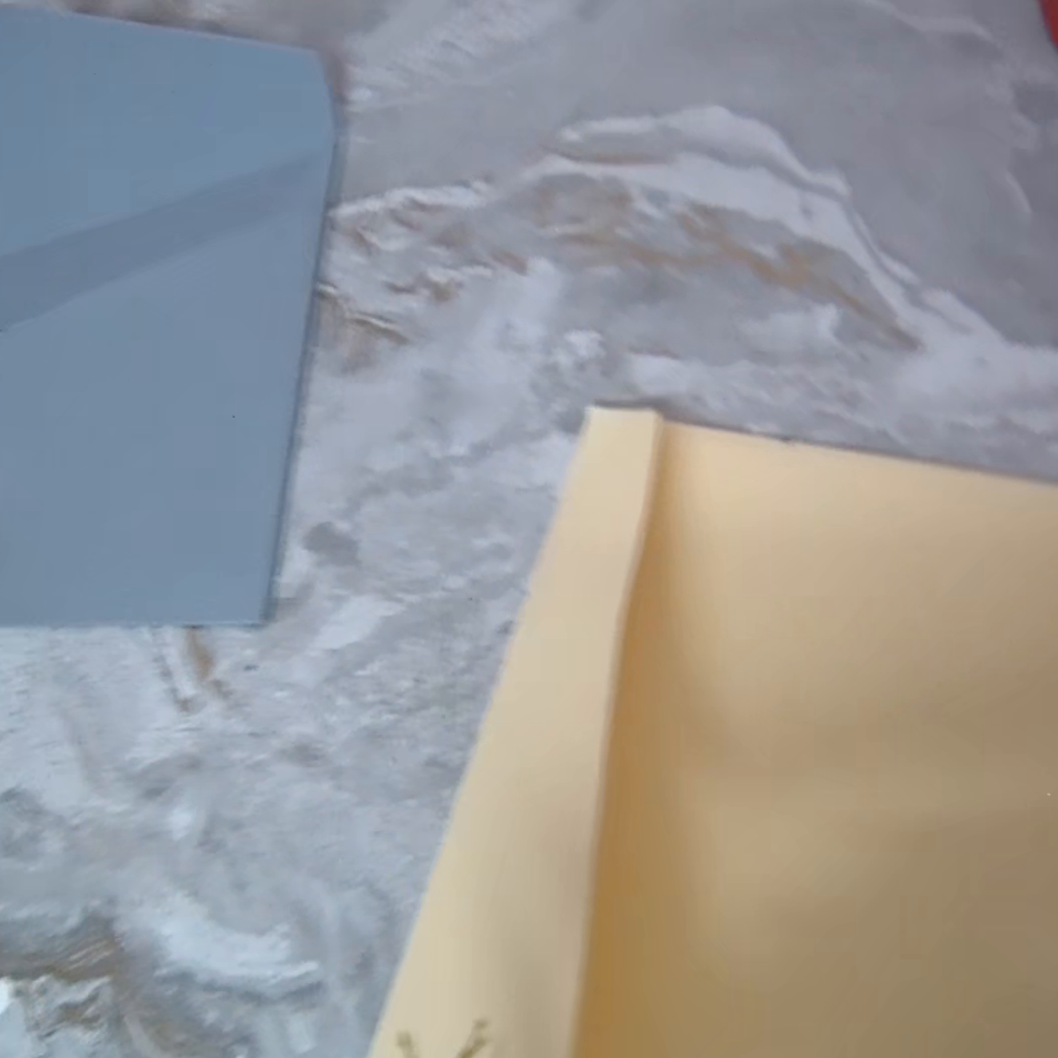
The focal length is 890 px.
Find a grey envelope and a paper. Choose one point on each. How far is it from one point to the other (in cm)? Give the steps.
Grey envelope: pixel (67, 251), depth ≈ 24.6 cm
Paper: pixel (939, 895), depth ≈ 11.8 cm
Offset across the image ≈ 21.3 cm
Depth offset = 24.6 − 11.8 = 12.8 cm
Total distance = √(offset across the image² + depth offset²) = √(21.3² + 12.8²) = 24.9 cm
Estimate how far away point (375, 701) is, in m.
0.168
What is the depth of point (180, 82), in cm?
23.9
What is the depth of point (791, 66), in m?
0.156
